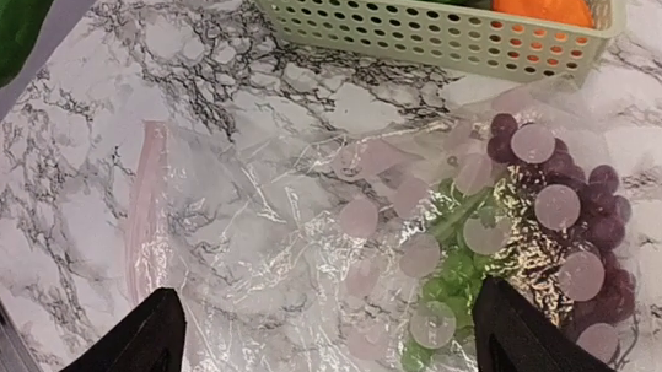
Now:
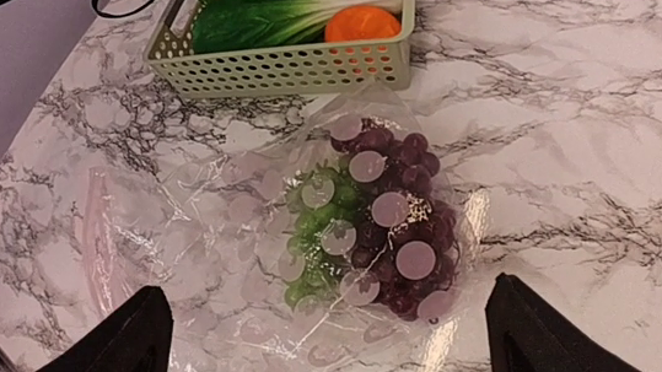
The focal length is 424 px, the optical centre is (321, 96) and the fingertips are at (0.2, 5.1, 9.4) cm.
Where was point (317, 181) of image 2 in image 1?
[488, 215]
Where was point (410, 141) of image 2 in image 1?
[602, 177]
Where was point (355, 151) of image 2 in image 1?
[540, 180]
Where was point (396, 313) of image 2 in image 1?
out of view
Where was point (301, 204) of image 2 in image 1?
[460, 242]
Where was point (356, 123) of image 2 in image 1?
[547, 140]
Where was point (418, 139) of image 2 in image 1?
[609, 174]
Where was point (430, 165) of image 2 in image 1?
[621, 213]
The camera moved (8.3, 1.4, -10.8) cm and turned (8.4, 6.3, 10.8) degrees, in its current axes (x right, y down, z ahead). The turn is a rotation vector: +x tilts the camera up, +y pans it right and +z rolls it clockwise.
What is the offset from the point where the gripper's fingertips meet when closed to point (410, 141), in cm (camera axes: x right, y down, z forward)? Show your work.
Same point in image 1: (602, 177)
Lens distortion: too large to triangulate
Depth ≈ 33.2 cm
Right of the camera ≈ 7.2 cm
Down from the camera ≈ 3.6 cm
From the fingertips = (right, down, depth) - fingertips = (7.2, 3.6, 33.2) - (0.2, 5.1, 9.4) = (7.0, -1.5, 23.8) cm
Is that point where the fingertips would close? no
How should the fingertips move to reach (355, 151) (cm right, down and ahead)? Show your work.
Same point in image 1: (540, 180)
Lens distortion: too large to triangulate
Depth ≈ 32.2 cm
Right of the camera = (x - centre x) × depth / focal length = (355 - 321) × 32.2 / 424 = 2.6 cm
Down from the camera = (y - centre y) × depth / focal length = (151 - 96) × 32.2 / 424 = 4.2 cm
From the fingertips = (right, down, depth) - fingertips = (2.6, 4.2, 32.2) - (0.2, 5.1, 9.4) = (2.4, -0.9, 22.8) cm
Is that point where the fingertips would close? no
